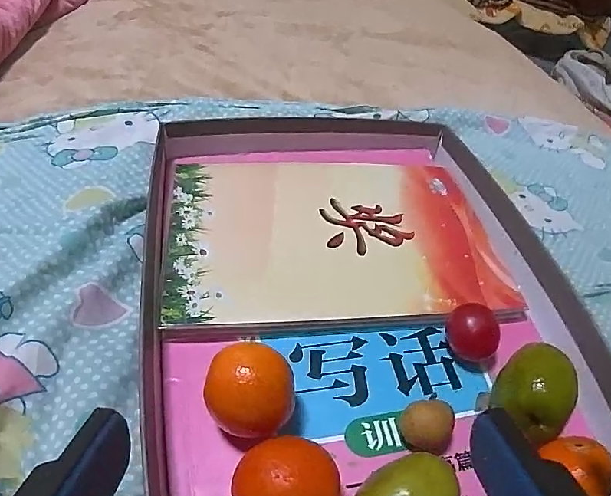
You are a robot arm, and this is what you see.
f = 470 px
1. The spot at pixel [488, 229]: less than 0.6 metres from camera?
yep
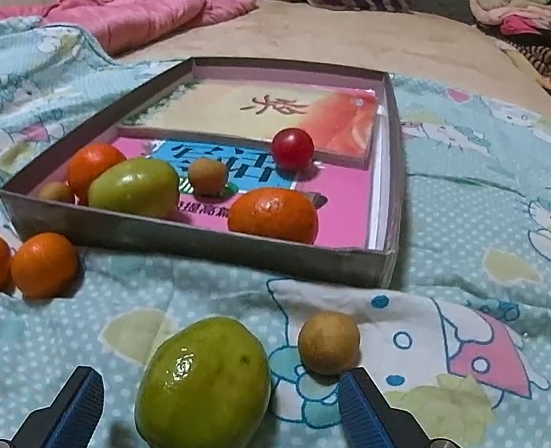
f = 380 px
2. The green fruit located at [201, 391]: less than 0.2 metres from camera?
yep
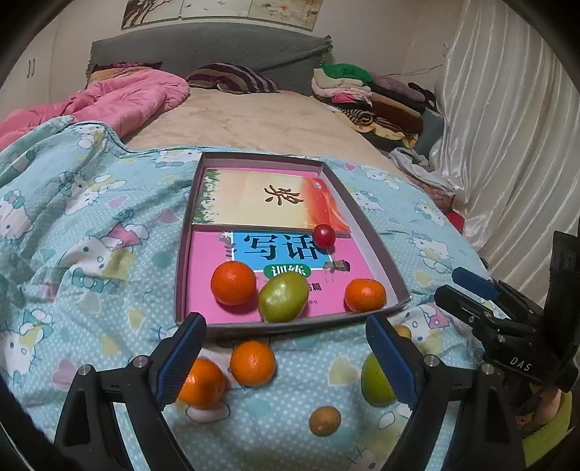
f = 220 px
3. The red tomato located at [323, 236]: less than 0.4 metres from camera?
yep
